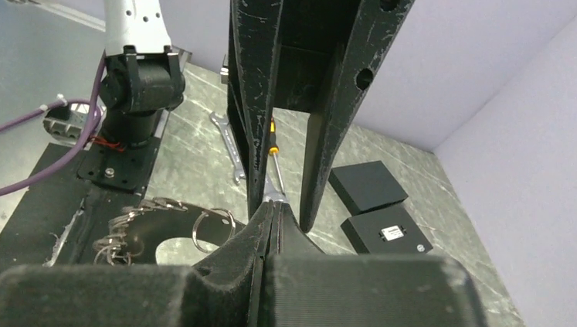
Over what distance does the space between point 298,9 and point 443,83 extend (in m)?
0.769

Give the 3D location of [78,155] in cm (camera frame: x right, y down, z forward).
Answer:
(-27.3, -1.0, 43.3)

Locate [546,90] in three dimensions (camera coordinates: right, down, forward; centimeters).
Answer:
(55.7, -15.7, 71.7)

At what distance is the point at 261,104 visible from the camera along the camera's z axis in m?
0.151

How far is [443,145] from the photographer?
3.090 ft

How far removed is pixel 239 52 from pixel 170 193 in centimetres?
36.4

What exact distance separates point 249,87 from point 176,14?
0.603 metres

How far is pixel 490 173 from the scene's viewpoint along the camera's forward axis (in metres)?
0.783

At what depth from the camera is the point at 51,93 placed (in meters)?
0.481

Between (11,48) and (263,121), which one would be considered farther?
(11,48)

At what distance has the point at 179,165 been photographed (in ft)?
1.665

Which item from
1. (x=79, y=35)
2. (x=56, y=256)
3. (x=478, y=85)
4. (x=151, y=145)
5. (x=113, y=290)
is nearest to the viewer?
(x=113, y=290)

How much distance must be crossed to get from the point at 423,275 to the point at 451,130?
3.269 feet

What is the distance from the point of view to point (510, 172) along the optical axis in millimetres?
739

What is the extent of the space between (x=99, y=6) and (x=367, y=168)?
603 mm

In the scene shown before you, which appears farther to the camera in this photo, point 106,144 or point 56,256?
point 106,144

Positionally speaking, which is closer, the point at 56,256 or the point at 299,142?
the point at 56,256

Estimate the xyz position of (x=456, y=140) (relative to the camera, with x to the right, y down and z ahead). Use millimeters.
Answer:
(457, -63, 905)

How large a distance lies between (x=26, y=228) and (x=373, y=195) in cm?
52.0

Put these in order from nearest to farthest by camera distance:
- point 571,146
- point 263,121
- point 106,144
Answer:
point 263,121 → point 106,144 → point 571,146

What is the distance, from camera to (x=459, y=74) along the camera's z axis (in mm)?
794

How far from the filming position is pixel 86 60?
1.840ft

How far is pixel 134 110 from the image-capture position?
401 millimetres
